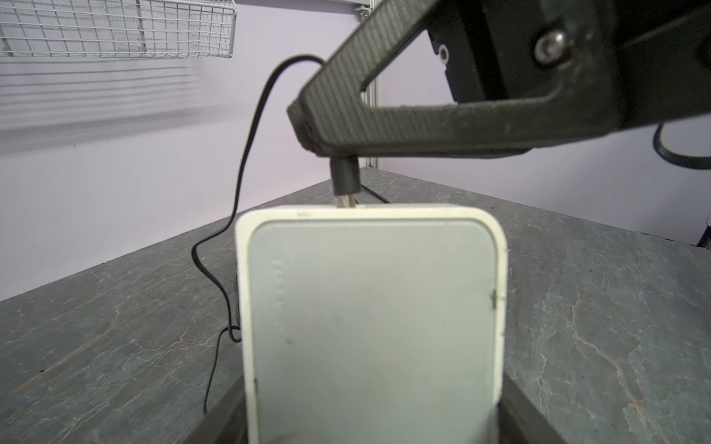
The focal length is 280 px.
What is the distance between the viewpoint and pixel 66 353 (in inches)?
11.96

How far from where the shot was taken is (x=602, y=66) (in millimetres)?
65

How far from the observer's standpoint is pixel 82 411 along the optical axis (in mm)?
250

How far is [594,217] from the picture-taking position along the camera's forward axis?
1.754 ft

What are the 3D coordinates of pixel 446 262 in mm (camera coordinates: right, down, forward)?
(23, 10, 70)

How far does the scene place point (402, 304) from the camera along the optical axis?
0.07 meters

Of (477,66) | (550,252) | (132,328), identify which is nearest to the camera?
(477,66)

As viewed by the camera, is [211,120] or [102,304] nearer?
[102,304]

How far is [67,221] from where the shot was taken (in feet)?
1.41

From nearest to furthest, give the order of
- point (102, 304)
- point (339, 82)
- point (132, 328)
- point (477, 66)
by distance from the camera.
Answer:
point (339, 82), point (477, 66), point (132, 328), point (102, 304)

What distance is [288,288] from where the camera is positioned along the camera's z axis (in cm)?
7.3

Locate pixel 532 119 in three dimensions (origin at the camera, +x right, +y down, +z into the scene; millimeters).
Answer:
(45, -24, 69)

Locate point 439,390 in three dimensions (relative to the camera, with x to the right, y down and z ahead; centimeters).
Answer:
(2.2, 4.2, 7.3)

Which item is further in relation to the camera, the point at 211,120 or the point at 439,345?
the point at 211,120

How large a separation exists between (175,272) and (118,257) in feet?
0.41

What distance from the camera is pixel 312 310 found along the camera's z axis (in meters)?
0.07

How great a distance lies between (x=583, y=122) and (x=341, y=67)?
0.06 m

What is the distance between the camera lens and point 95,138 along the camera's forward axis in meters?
0.44

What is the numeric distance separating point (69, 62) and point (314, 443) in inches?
22.26

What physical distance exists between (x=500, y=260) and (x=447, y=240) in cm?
1.4

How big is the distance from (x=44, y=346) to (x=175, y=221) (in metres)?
0.25

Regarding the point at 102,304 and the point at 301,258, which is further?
the point at 102,304

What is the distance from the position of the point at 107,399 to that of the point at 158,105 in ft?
1.36
